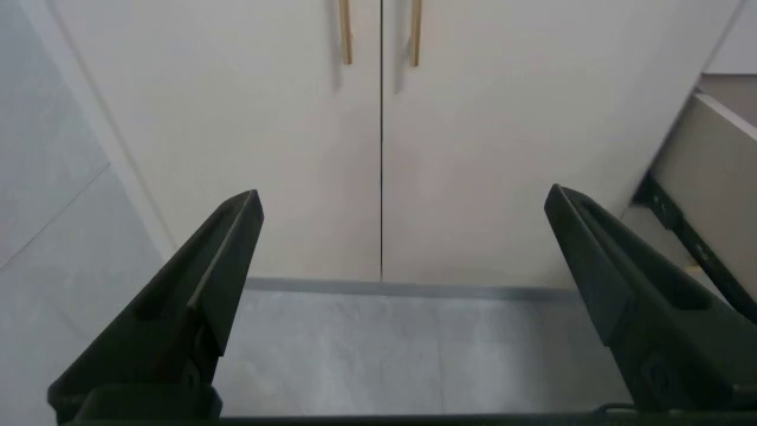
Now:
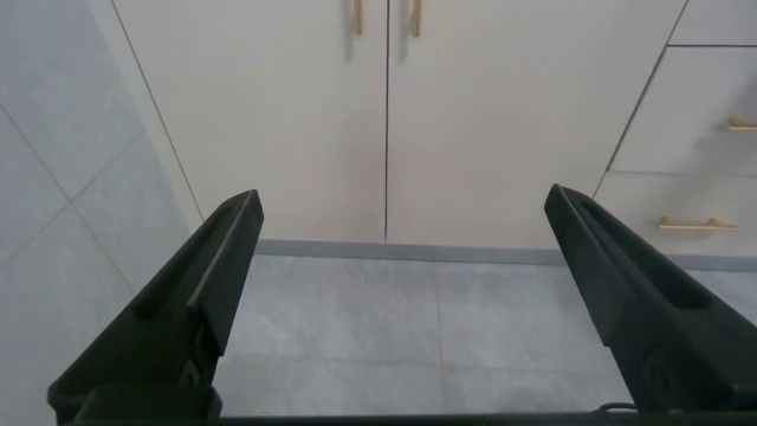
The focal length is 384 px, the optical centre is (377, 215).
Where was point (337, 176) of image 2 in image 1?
[327, 215]
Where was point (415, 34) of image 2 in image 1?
[414, 64]
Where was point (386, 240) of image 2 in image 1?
[382, 278]
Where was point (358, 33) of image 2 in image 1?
[348, 63]
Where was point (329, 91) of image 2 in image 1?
[315, 125]
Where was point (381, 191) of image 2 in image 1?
[376, 229]
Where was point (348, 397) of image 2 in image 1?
out of view
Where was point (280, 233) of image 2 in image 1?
[266, 270]
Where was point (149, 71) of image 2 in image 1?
[108, 103]
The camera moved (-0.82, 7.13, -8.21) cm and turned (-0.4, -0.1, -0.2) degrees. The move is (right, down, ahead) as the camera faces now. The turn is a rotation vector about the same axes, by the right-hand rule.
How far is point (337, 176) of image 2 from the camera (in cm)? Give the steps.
In image 1: (327, 215)
Lens distortion: small
Corrected for the turn = (327, 215) rotated by (0.4, 0.1, 0.2) degrees = (328, 212)
Parallax in y = 212 - 176 = 36 px
Pixels from centre = 212 - 215 = -3 px
Depth = (focal length · move down - pixels from centre · move ahead) / parallax = (384 · 7.13 - (-3) · (-8.21)) / 36 = (2737.92 - 24.63) / 36 = 2713.29 / 36 = 75.4 cm
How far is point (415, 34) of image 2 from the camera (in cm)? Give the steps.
In image 1: (414, 64)
Lens distortion: small
Corrected for the turn = (414, 64) rotated by (0.4, 0.1, 0.2) degrees = (415, 61)
Parallax in y = 61 - 34 = 27 px
Pixels from centre = 61 - 215 = -154 px
Depth = (focal length · move down - pixels from centre · move ahead) / parallax = (384 · 7.13 - (-154) · (-8.21)) / 27 = (2737.92 - 1264.34) / 27 = 1473.58 / 27 = 54.6 cm
